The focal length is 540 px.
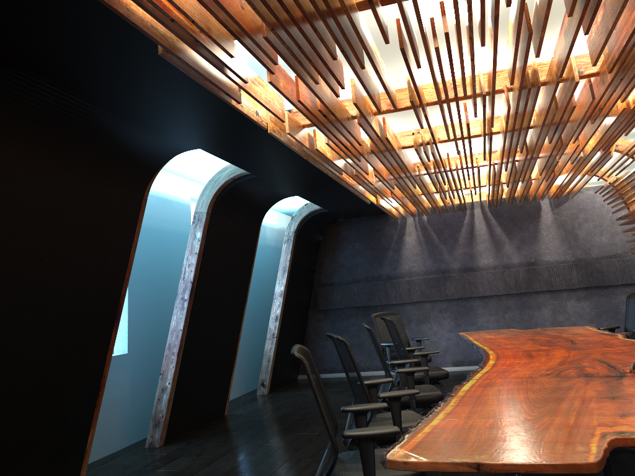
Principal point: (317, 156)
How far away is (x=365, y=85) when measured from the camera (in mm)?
3856

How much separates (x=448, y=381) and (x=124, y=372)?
5222mm

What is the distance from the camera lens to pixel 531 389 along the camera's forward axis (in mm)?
3419

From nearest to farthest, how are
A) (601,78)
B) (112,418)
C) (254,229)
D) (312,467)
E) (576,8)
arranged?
(576,8)
(601,78)
(312,467)
(112,418)
(254,229)

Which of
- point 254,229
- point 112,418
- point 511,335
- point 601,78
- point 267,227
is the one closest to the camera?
point 601,78

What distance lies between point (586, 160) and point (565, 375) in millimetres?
4027

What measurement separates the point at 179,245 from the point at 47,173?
13.8ft

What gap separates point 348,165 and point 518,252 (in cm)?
524

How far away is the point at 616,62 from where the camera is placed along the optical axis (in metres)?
3.83

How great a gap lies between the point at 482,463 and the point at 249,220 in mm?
6037

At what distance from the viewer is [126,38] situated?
3180mm

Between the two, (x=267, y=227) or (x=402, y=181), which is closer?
(x=402, y=181)

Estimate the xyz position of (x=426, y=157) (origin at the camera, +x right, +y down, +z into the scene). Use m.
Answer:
(1.22, 0.01, 6.09)

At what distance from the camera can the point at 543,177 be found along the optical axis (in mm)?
7844

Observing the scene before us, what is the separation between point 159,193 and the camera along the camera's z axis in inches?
315

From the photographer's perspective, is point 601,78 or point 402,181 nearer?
point 601,78

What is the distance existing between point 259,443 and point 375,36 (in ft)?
15.0

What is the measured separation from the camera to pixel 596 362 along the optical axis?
424cm

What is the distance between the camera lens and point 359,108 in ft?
14.2

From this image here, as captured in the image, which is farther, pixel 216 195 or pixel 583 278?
pixel 583 278

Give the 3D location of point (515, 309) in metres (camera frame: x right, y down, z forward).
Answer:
(3.65, 2.82, 10.02)

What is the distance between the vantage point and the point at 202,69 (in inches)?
136

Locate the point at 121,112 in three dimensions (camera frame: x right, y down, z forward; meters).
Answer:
(-1.55, -0.35, 4.30)
